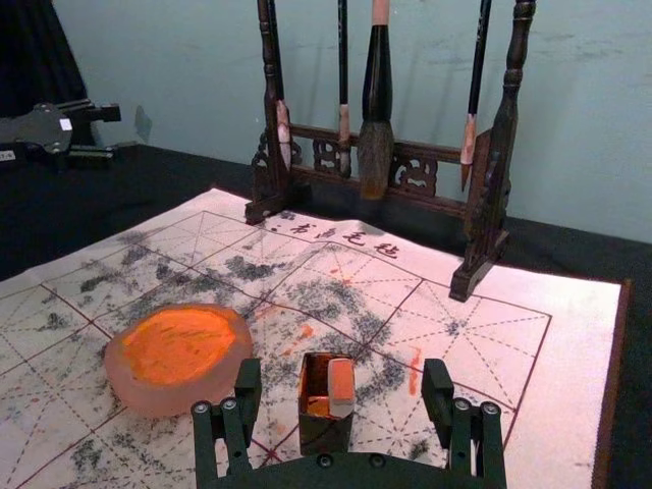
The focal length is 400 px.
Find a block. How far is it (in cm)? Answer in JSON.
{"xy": [341, 381], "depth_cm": 18.0}
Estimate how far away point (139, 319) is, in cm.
30.1
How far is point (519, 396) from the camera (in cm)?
23.6
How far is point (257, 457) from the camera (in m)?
0.214
